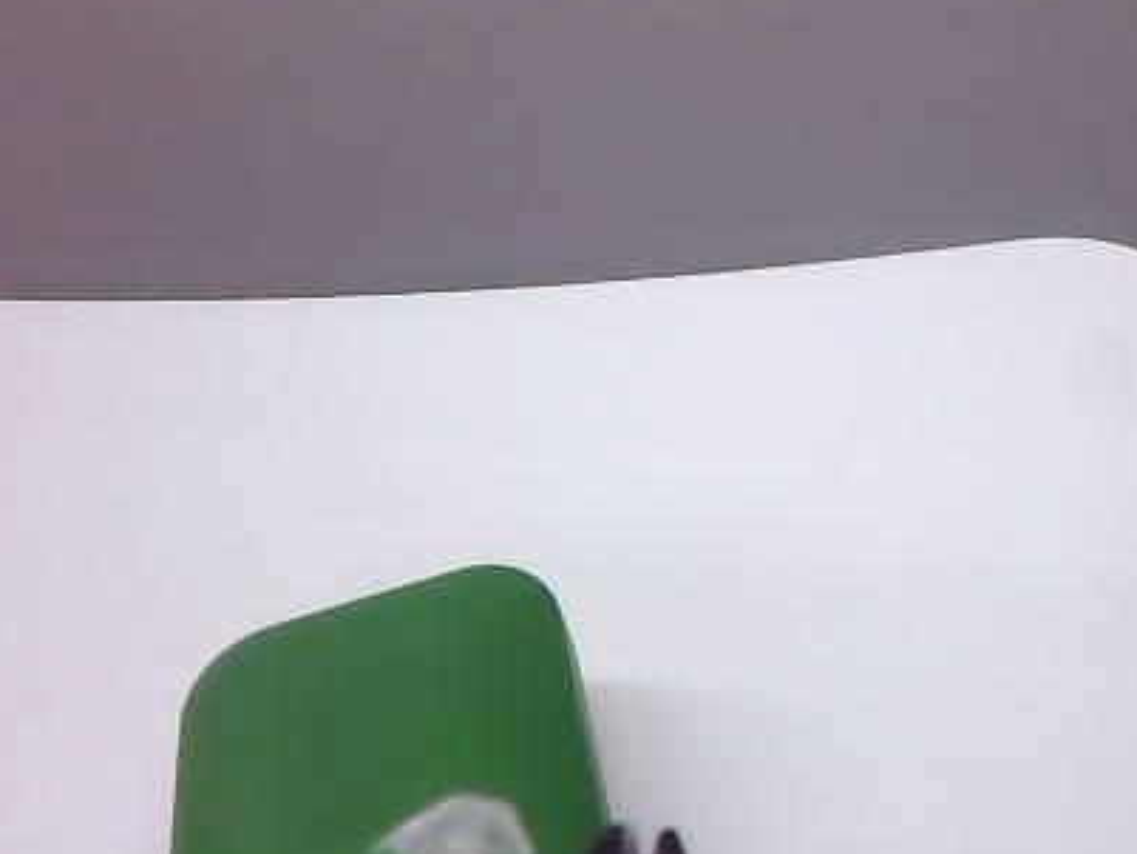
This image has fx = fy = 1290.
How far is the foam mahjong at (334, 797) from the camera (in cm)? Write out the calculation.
Actual size ≈ 8.6 cm
Edges: (177, 797), (602, 797)
Size in the image = 602 − 177 = 425 px
Distance = focal length × actual size / size in the image = 1290 × 8.6 / 425 = 26.1 cm
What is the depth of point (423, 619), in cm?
28.9
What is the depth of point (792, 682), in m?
0.343
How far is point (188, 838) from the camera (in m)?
0.254
